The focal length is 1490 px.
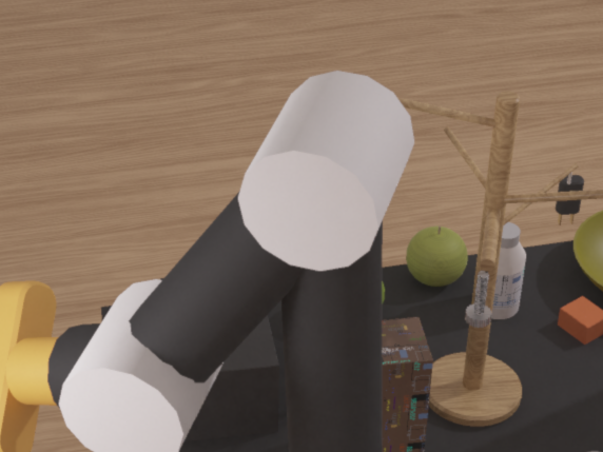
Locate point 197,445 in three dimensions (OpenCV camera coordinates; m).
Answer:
(-0.103, 0.218, 1.479)

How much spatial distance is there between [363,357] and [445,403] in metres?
0.42

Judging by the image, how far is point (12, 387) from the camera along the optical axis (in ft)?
3.93

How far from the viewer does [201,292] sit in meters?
1.07

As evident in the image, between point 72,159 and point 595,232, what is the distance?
57.61 inches

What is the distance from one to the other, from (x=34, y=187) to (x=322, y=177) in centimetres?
196.0

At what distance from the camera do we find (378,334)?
3.676ft

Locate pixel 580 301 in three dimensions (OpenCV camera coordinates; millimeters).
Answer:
(305, 83, 1630)

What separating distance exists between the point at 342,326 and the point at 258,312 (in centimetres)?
6.2

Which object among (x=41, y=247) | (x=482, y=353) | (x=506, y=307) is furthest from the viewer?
(x=41, y=247)

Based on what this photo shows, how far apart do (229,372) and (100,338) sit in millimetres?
335

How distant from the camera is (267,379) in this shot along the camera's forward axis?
1450mm

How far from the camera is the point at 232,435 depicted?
58.58 inches

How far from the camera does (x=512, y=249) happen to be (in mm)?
1597

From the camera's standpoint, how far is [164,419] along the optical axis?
3.578 ft

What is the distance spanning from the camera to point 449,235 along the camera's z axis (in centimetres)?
165.9

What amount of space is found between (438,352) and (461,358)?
0.04 m

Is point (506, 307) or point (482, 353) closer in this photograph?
point (482, 353)

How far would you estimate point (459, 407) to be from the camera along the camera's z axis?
151.0 centimetres

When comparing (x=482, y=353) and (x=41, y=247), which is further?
(x=41, y=247)

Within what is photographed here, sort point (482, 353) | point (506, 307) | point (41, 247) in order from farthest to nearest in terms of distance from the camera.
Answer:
1. point (41, 247)
2. point (506, 307)
3. point (482, 353)

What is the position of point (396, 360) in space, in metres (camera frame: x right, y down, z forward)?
(0.085, 0.121, 1.330)
